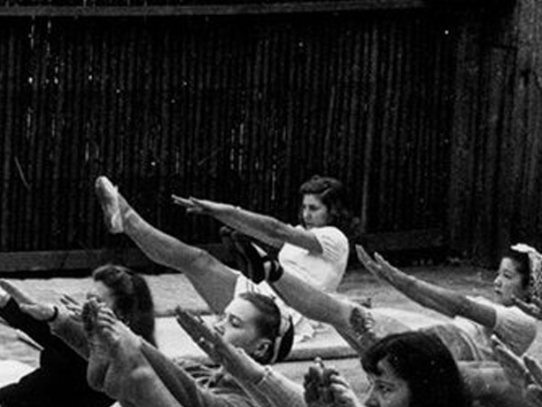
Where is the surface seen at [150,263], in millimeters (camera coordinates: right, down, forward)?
(-568, 285, 12505)

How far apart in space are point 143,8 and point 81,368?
425 cm

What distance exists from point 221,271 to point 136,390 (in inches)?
120

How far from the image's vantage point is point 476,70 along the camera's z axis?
1293cm

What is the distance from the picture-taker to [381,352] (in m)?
6.35

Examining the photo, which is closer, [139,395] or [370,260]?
[139,395]

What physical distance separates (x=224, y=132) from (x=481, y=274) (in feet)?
4.93

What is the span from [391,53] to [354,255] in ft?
3.43

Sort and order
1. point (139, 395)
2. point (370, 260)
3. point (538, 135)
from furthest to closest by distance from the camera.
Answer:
point (538, 135) → point (370, 260) → point (139, 395)

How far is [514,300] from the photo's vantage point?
27.6 ft

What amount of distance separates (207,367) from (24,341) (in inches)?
33.4

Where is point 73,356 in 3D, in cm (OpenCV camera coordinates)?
(-59, 46, 789)

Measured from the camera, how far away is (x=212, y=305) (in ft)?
31.8

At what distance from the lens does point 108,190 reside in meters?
9.27

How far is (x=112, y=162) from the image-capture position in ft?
39.7

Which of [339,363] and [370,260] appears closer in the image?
[370,260]

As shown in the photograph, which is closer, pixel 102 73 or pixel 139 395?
pixel 139 395

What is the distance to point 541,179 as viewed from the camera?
12613mm

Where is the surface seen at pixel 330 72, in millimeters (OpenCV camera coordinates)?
(283, -621, 12551)

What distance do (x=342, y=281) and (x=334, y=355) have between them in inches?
84.4

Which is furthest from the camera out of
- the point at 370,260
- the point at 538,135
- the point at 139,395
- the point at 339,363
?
the point at 538,135

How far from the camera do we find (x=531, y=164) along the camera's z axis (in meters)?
12.7

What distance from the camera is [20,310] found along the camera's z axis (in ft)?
23.7
